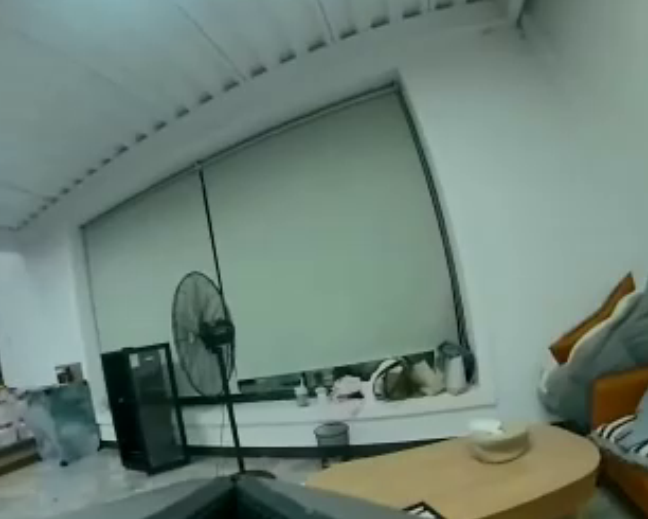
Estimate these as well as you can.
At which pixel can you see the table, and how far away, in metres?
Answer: (x=492, y=484), 0.8 metres
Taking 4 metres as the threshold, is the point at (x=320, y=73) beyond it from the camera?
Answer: No.
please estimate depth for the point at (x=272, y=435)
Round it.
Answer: That's 2.1 metres.
